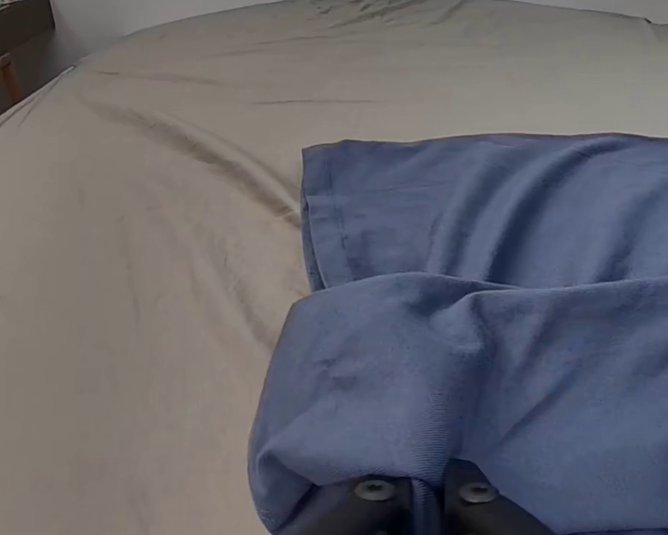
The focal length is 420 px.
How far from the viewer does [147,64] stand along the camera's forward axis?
28.21 inches

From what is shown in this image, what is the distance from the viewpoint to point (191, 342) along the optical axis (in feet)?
0.70

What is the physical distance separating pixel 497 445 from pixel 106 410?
0.18 m

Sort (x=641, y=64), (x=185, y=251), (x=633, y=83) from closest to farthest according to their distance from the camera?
(x=185, y=251)
(x=633, y=83)
(x=641, y=64)

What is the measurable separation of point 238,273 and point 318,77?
34.7 cm

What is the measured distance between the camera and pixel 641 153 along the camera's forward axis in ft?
0.92

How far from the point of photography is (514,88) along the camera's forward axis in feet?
1.39

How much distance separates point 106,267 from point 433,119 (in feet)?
0.98

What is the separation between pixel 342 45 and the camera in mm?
608

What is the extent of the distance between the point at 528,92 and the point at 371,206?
0.29m

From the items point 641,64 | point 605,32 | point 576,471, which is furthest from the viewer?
point 605,32

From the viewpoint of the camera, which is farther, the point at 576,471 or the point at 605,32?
the point at 605,32

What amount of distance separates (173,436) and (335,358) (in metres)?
0.09

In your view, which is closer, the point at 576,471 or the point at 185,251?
the point at 576,471

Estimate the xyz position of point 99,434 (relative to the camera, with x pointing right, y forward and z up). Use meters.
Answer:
(-0.118, 0.180, -0.078)

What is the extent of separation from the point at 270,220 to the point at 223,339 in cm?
9.5

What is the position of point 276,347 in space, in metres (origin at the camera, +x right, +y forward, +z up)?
(-0.026, 0.185, -0.035)

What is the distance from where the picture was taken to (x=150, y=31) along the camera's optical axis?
1058 mm

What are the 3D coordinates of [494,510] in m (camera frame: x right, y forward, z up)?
(0.031, 0.075, -0.052)

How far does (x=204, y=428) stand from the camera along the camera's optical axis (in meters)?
0.18

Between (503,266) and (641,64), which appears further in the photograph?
(641,64)

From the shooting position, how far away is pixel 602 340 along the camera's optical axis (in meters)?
0.15

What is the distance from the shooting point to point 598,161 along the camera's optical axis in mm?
269
